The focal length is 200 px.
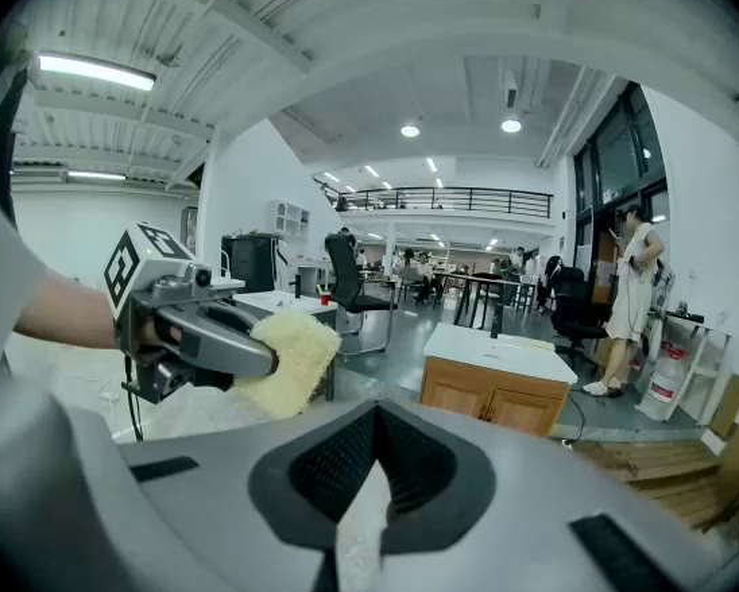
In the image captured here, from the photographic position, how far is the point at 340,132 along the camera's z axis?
6.358 m

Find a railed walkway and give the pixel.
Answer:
[447, 205]

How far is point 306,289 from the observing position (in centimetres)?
462.7

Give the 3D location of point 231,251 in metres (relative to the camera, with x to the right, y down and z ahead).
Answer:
(-1.832, -0.591, 2.389)

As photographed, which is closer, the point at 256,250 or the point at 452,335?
the point at 452,335

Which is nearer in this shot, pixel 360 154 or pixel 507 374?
pixel 507 374

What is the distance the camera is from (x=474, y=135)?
16.341 feet

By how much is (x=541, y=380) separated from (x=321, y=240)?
518.2cm

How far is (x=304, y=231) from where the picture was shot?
174.00 inches

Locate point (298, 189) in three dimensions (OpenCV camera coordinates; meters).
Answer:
(-1.588, -2.368, 4.125)

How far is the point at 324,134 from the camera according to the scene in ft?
21.208

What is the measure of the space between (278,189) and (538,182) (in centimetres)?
739.3

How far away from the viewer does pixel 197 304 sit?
0.164 metres

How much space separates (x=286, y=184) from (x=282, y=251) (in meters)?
2.156

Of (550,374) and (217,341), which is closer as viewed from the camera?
(217,341)

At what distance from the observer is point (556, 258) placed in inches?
157.14

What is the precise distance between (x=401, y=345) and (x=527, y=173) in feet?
23.269

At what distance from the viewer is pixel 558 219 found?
4155mm
